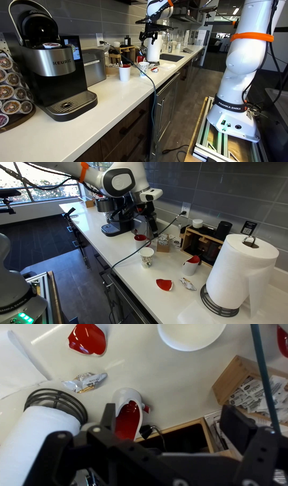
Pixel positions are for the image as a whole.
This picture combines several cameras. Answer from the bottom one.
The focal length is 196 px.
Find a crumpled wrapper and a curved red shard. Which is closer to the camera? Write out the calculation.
Crumpled wrapper: at (85, 382), depth ≈ 41.3 cm
Curved red shard: at (87, 337), depth ≈ 37.0 cm
Comparison: 37.0 < 41.3
Answer: curved red shard
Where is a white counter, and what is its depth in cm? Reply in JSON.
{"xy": [168, 371], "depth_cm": 43.2}
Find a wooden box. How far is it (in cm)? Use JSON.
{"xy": [228, 380], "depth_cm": 40.1}
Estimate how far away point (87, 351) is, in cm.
38.9
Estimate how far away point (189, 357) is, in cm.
40.7
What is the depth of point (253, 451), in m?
0.090
